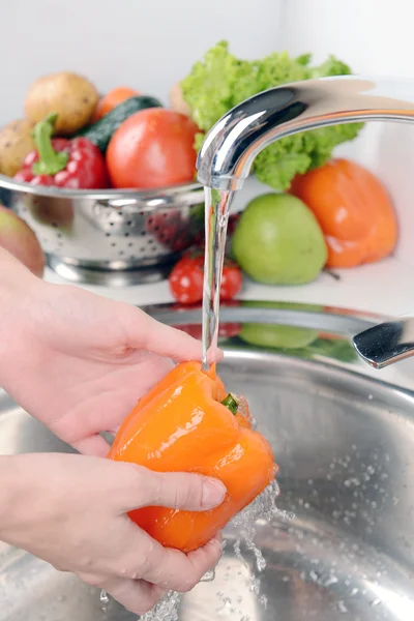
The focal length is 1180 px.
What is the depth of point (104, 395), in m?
0.80
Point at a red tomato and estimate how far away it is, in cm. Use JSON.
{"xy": [152, 150], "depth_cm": 93.6}
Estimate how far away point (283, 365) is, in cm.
85.5
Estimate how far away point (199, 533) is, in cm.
72.2
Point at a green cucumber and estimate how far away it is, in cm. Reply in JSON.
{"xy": [116, 120], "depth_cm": 100.8}
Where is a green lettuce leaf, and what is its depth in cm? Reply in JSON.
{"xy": [249, 81], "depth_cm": 92.1}
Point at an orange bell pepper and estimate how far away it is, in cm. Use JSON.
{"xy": [197, 449], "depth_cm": 70.5}
